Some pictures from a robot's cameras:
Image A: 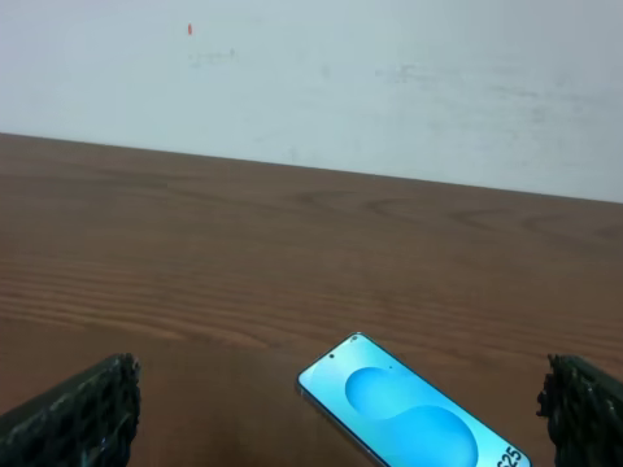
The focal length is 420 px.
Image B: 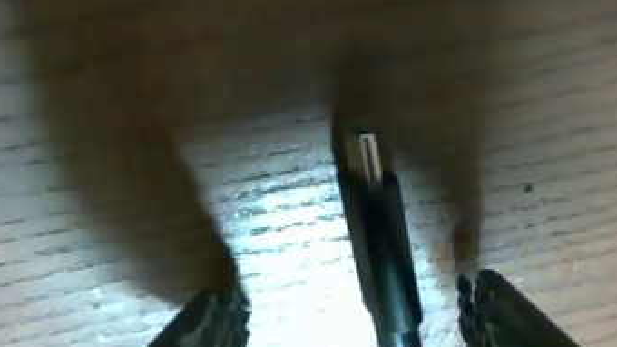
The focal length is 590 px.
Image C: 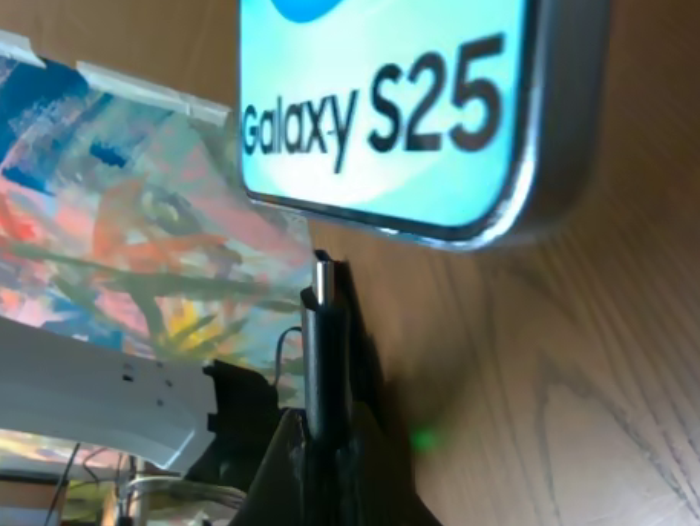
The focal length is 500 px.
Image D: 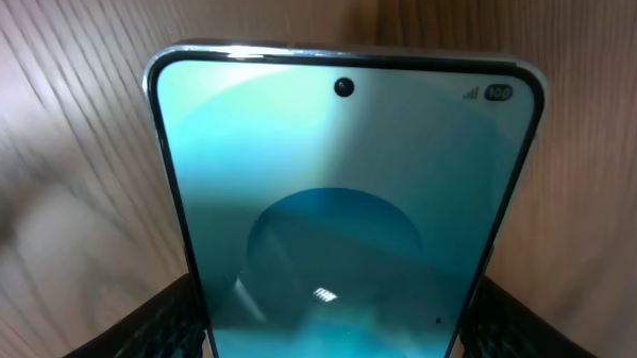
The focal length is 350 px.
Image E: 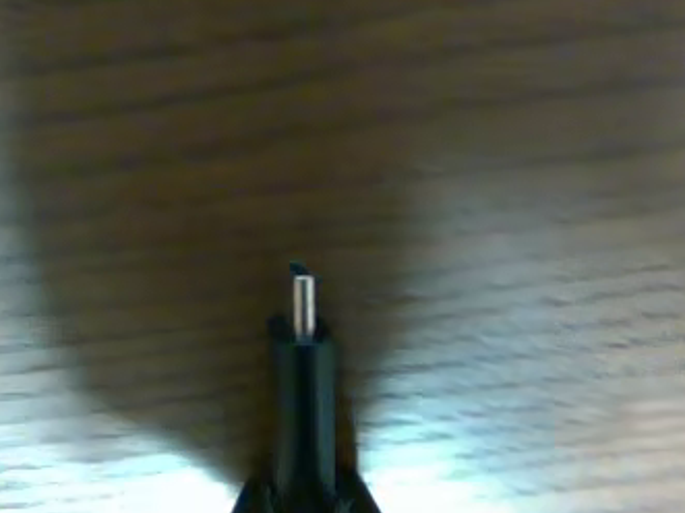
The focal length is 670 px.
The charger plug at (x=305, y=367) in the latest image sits 8 centimetres from the camera.
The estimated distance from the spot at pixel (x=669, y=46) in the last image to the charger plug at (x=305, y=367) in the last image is 5 centimetres.
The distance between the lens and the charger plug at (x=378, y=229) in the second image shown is 9 centimetres.
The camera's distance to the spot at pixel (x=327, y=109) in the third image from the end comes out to 6 centimetres.
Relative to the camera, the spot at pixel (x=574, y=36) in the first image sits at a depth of 51 centimetres.
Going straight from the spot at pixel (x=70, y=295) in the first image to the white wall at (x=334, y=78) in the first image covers 39 centimetres.
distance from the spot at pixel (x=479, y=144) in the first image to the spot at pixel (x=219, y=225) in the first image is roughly 38 centimetres
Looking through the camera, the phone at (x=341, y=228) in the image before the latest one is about 8 centimetres away.
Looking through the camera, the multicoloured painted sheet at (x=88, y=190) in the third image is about 87 centimetres away.
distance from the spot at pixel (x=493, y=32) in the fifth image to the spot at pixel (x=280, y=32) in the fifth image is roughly 2 centimetres
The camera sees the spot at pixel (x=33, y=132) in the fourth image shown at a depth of 19 centimetres.
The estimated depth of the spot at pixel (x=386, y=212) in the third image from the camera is 5 centimetres.
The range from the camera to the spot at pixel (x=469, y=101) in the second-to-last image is 6 centimetres.
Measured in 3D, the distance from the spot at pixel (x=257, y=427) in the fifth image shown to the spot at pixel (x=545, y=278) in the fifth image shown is 4 centimetres.
